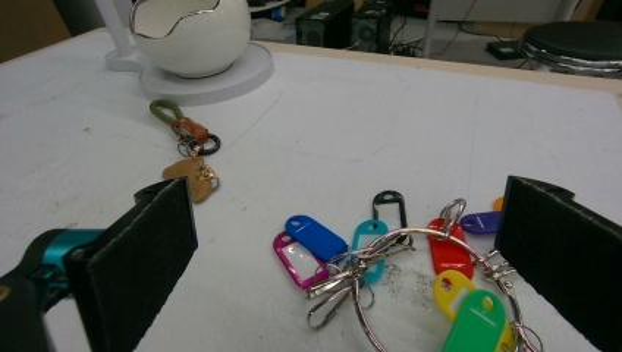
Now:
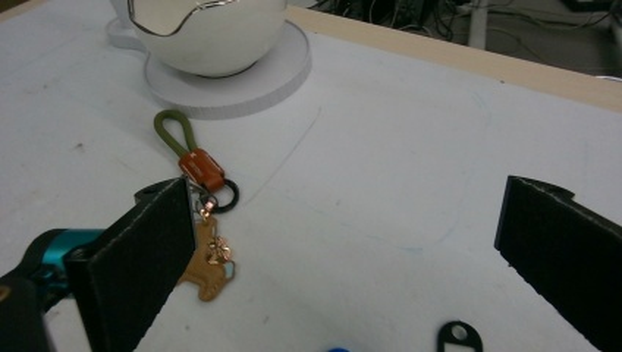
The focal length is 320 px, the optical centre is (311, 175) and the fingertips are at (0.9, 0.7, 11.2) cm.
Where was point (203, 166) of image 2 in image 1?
[192, 126]
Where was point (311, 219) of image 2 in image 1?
[277, 151]
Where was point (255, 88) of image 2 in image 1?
[230, 80]
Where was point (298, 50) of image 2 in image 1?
[261, 56]
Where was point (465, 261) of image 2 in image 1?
[392, 162]
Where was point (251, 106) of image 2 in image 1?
[227, 92]
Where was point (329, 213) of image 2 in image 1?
[290, 147]
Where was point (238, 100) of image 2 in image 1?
[217, 88]
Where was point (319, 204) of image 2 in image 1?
[282, 143]
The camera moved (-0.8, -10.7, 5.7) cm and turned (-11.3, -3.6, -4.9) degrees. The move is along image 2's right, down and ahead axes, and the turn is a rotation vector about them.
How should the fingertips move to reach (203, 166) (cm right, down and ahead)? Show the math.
Same point in image 1: (192, 126)
Lens distortion: small
With the camera's turn undone = (192, 126) rotated by (11.3, 3.6, 4.9) degrees = (216, 51)
Shift in y = 51 - 166 = -115 px
Pixels from centre = 51 - 175 = -124 px
Depth = (focal length * move down - pixels from centre * move ahead) / shift = (320 * (-10.7) - (-124) * 5.7) / (-115) = (-3424 - (-706.8)) / (-115) = -2717.2 / (-115) = 23.6 cm
Right of the camera = (x - centre x) * depth / focal length = (203 - 311) * 23.6 / 320 = -8.0 cm
Down from the camera = (y - centre y) * depth / focal length = (166 - 175) * 23.6 / 320 = -0.7 cm
Offset = (right, down, depth) - fingertips = (-8.0, -0.7, 23.6) - (0.9, 0.7, 11.2) = (-8.9, -1.4, 12.4) cm
If I closed now, would that point be between the fingertips? no
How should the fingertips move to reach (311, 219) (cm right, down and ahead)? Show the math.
Same point in image 1: (277, 151)
Lens distortion: small
With the camera's turn undone = (277, 151) rotated by (11.3, 3.6, 4.9) degrees = (301, 84)
Shift in y = 84 - 219 = -135 px
Pixels from centre = 84 - 175 = -91 px
Depth = (focal length * move down - pixels from centre * move ahead) / shift = (320 * (-10.7) - (-91) * 5.7) / (-135) = (-3424 - (-518.7)) / (-135) = -2905.3 / (-135) = 21.5 cm
Right of the camera = (x - centre x) * depth / focal length = (311 - 311) * 21.5 / 320 = 0.0 cm
Down from the camera = (y - centre y) * depth / focal length = (219 - 175) * 21.5 / 320 = 3.0 cm
Offset = (right, down, depth) - fingertips = (0.0, 3.0, 21.5) - (0.9, 0.7, 11.2) = (-0.9, 2.3, 10.3) cm
If I closed now, would that point be between the fingertips? no
